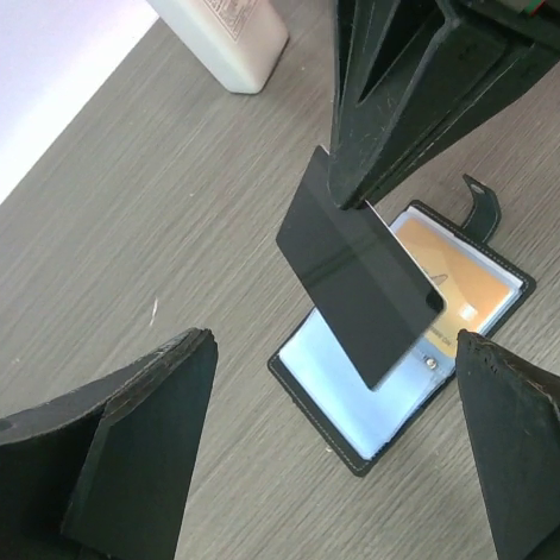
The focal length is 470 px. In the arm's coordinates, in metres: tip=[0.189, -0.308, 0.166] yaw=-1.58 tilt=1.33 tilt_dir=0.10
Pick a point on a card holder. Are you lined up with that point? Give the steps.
Card holder: pixel (360, 421)
Spot straight below the gripper: (369, 368)
Offset right in the picture ~ -0.046 m
Offset up in the picture ~ -0.001 m
Picture right, in the arm's axes = (cos(yaw), sin(yaw)) = (cos(-1.58), sin(-1.58)) = (-0.009, -1.000)
Picture up, in the arm's axes = (-sin(yaw), cos(yaw)) = (1.000, -0.009)
Move = offset right * picture right + offset up * picture up = -0.046 * (-0.009, -1.000) + (-0.001) * (1.000, -0.009) = (-0.001, 0.046) m
Target = tip + move = (0.189, -0.308) + (-0.001, 0.046) = (0.188, -0.262) m
Distance to move = sqrt((-0.001)**2 + 0.046**2) = 0.046 m
Lined up (within 0.02 m)? 0.046 >= 0.02, so no
